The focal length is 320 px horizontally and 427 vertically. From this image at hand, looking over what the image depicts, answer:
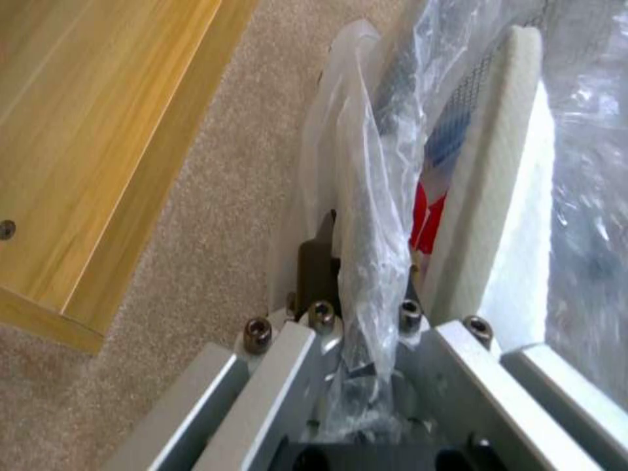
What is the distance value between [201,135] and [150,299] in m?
0.16

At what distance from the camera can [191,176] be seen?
373mm

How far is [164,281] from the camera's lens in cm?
33.7

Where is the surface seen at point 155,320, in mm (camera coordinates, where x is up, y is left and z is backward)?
(-64, 161, -326)

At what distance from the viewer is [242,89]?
41.7cm

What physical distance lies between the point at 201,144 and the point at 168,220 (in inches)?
3.17

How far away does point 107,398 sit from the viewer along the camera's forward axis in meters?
0.30

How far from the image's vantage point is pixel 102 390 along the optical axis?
0.979ft

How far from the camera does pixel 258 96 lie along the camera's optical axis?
421 mm

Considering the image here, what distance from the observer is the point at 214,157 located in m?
0.39

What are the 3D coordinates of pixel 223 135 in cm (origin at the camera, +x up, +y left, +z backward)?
(9.5, 11.1, -39.5)

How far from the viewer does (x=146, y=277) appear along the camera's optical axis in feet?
1.10

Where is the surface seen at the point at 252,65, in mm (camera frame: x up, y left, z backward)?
(174, 81, -431)

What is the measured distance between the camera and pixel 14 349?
29.1cm
